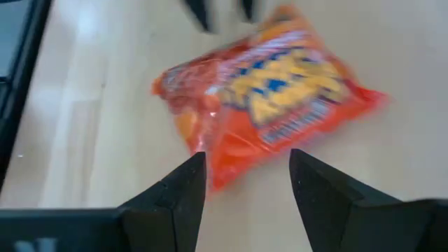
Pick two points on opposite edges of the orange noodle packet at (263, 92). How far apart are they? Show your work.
True size ≈ 12.3 cm
Edges: (184, 138), (332, 54)
Size in pixels = √((332 − 184)² + (138 − 54)²) = 170 px
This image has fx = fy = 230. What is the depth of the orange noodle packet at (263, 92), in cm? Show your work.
Distance from the camera = focal length × true size ÷ size in pixels = 230 × 12.3 ÷ 170 = 16.6 cm
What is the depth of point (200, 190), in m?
0.089
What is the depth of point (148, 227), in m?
0.043
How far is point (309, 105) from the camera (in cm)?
14.9
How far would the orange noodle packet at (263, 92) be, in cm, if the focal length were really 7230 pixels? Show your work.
Distance from the camera = focal length × true size ÷ size in pixels = 7230 × 12.3 ÷ 170 = 523.1 cm
